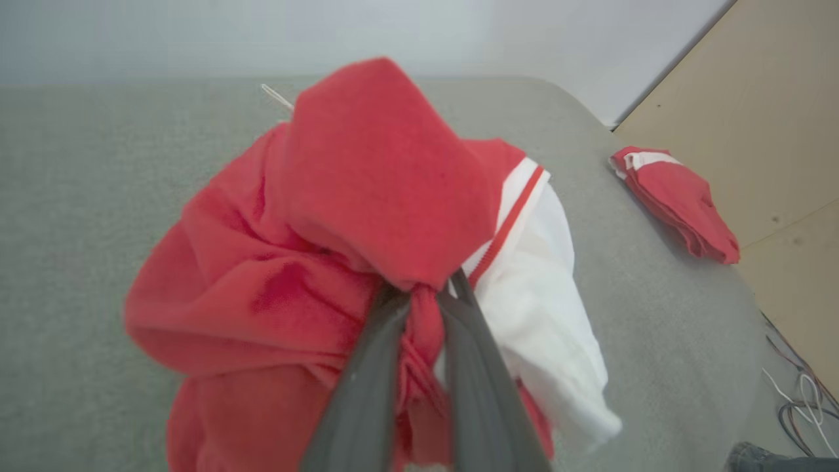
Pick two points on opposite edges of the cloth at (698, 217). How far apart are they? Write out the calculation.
Actual span ≈ 17.0 cm
Opposite edges: (631, 147), (738, 259)
Span in pixels = √((738 − 631)² + (259 − 147)²) = 155 px
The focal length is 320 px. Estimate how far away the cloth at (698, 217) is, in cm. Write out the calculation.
Distance = focal length × actual span ÷ span in pixels = 320 × 17.0 ÷ 155 = 35.1 cm
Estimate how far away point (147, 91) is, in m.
0.221
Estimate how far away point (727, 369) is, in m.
0.286
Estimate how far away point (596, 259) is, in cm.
28.1
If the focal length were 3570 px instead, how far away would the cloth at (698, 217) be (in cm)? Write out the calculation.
Distance = focal length × actual span ÷ span in pixels = 3570 × 17.0 ÷ 155 = 391.5 cm
